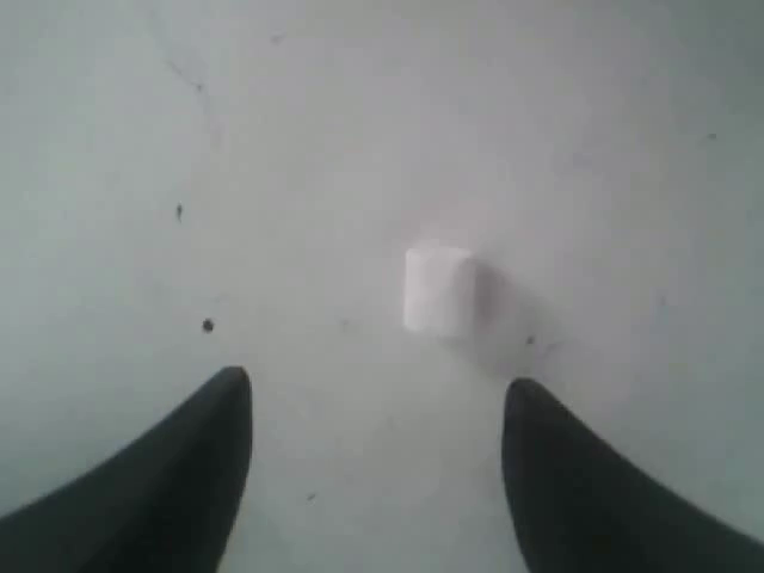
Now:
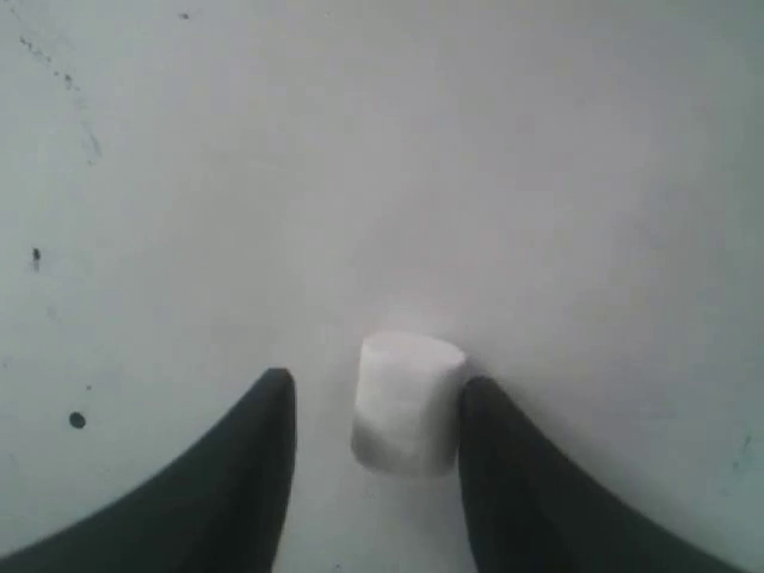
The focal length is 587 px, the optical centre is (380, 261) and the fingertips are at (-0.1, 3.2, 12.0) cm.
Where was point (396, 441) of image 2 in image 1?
[433, 310]
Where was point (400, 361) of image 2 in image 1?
[431, 258]
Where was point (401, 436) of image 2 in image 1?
[436, 306]
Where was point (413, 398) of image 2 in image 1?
[442, 279]
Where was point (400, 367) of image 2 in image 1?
[431, 262]
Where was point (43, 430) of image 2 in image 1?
[183, 335]
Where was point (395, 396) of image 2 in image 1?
[430, 281]
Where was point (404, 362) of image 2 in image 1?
[434, 258]
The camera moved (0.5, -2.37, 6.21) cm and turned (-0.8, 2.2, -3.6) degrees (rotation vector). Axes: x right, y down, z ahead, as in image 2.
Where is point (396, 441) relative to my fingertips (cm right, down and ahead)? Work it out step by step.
In image 1: (433, 310)
Lens distortion: small
With the camera's turn undone = (433, 310) rotated by (0.8, -2.2, 3.6) degrees = (407, 304)
Parallax in y = 304 - 441 = -137 px
Pixels from centre = 304 - 261 = 43 px
Depth = (focal length * move down - pixels from centre * move ahead) / parallax = (587 * (-2.37) - 43 * 6.21) / (-137) = (-1391.19 - 267.03) / (-137) = -1658.22 / (-137) = 12.1 cm
Right of the camera = (x - centre x) * depth / focal length = (396 - 380) * 12.1 / 587 = 0.3 cm
Down from the camera = (y - centre y) * depth / focal length = (441 - 261) * 12.1 / 587 = 3.7 cm
Offset = (right, down, depth) - fingertips = (0.3, 3.7, 12.1) - (-0.1, 3.2, 12.0) = (0.4, 0.5, 0.1) cm
Between the fingers? yes
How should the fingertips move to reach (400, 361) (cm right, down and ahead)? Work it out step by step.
In image 1: (431, 258)
Lens distortion: small
With the camera's turn undone = (431, 258) rotated by (0.8, -2.2, 3.6) degrees = (409, 252)
Parallax in y = 252 - 361 = -109 px
Pixels from centre = 252 - 261 = -9 px
Depth = (focal length * move down - pixels from centre * move ahead) / parallax = (587 * (-2.37) - (-9) * 6.21) / (-109) = (-1391.19 - (-55.89)) / (-109) = -1335.3 / (-109) = 12.3 cm
Right of the camera = (x - centre x) * depth / focal length = (400 - 380) * 12.3 / 587 = 0.4 cm
Down from the camera = (y - centre y) * depth / focal length = (361 - 261) * 12.3 / 587 = 2.1 cm
Offset = (right, down, depth) - fingertips = (0.4, 2.1, 12.3) - (-0.1, 3.2, 12.0) = (0.5, -1.1, 0.3) cm
Between the fingers? maybe
